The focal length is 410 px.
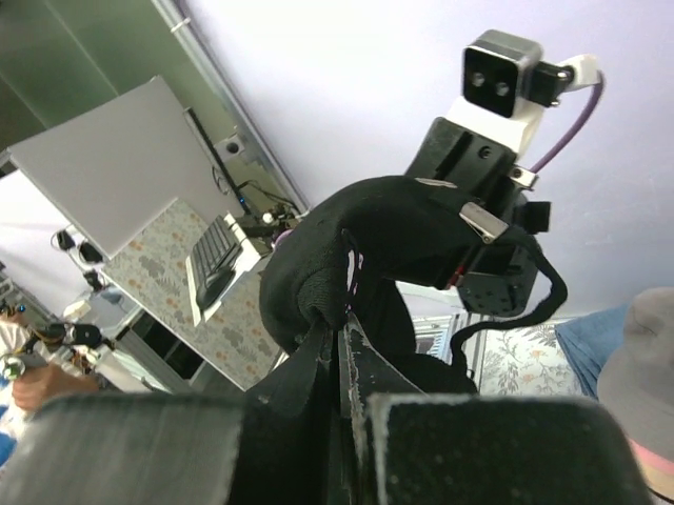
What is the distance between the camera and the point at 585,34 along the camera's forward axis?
553 mm

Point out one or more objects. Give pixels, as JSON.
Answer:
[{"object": "cap", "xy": [391, 231]}]

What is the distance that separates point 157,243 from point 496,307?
2.022 metres

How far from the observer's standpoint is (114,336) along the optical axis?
184.7 cm

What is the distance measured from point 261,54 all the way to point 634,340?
2.357 feet

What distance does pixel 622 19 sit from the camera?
529 millimetres

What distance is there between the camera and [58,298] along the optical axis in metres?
2.361

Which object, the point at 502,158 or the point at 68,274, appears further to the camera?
the point at 68,274

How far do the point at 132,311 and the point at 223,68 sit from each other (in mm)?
1580

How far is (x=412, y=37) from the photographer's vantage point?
0.628 meters

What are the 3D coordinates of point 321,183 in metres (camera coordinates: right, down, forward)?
(-0.040, -0.156, 0.875)

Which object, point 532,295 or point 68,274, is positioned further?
point 68,274

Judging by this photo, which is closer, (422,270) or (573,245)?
(422,270)

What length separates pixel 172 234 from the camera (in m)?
2.176

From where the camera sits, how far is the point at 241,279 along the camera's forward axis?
0.811m

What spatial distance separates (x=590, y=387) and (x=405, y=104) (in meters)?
0.560

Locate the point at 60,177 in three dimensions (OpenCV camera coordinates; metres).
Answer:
(-1.266, -0.362, 1.842)

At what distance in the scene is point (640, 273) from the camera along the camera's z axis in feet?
2.447
